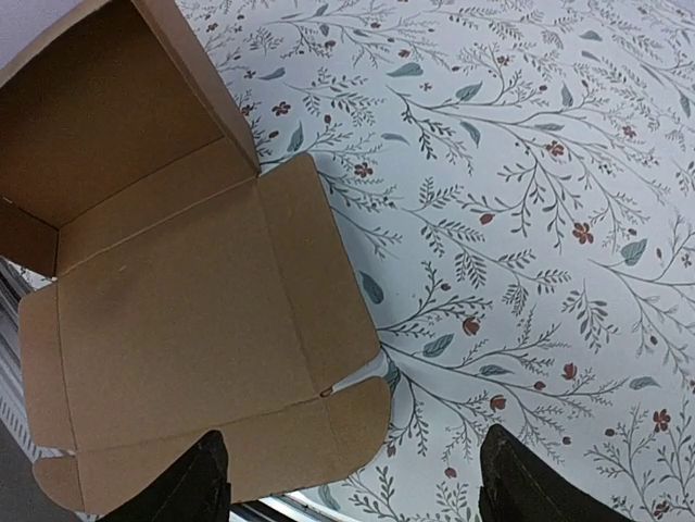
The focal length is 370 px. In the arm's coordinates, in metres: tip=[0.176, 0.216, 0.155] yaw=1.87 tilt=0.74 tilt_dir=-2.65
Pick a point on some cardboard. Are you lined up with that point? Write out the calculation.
Cardboard: pixel (191, 318)
Going straight down, the gripper lands at: (388, 404)
Error right in the image ≈ -0.152 m
Error up in the image ≈ 0.060 m
Image right, in the arm's axes = (cos(yaw), sin(yaw)) = (cos(1.87), sin(1.87)) = (-0.295, 0.956)
Image up, in the arm's axes = (-sin(yaw), cos(yaw)) = (-0.956, -0.295)
Move = error right × image right + error up × image up = -0.152 × (-0.295, 0.956) + 0.060 × (-0.956, -0.295) = (-0.013, -0.163) m
New position = tip + move = (0.176, 0.216) + (-0.013, -0.163) = (0.163, 0.053) m
Distance to move = √((-0.013)² + (-0.163)²) = 0.164 m
Lined up (within 0.02 m)? 0.164 ≥ 0.02, so no
